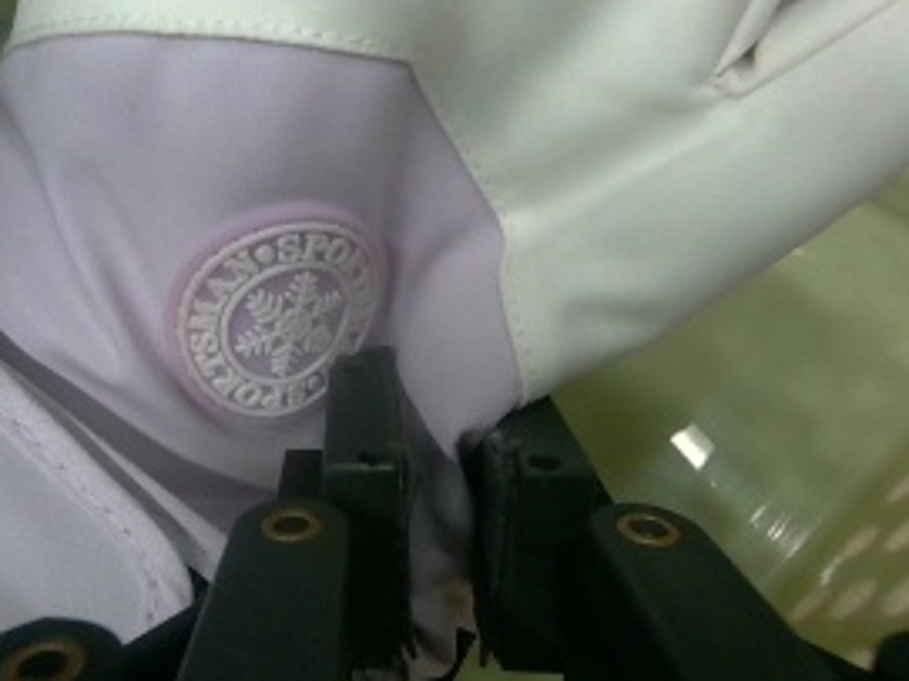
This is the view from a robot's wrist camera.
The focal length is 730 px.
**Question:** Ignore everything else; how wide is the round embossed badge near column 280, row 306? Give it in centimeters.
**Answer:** approx. 1.9 centimeters

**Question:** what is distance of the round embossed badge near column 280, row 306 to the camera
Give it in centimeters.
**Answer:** approx. 8.2 centimeters

